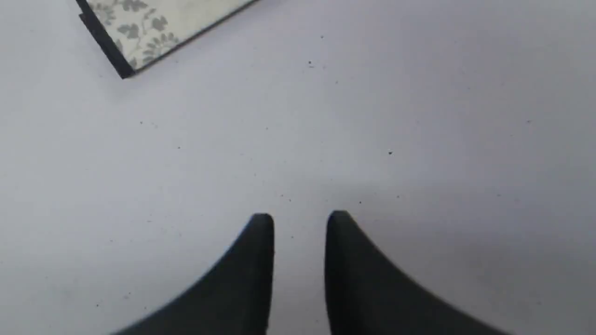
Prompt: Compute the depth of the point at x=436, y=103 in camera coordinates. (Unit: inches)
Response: 8.4 in.

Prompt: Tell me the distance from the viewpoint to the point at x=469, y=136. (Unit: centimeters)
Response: 22.1 cm.

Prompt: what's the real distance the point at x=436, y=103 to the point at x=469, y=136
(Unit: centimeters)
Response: 2.7 cm.

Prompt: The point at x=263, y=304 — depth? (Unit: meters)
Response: 0.097 m.

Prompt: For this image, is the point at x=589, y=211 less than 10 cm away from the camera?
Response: Nope.

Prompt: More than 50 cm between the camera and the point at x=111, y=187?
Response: Nope.

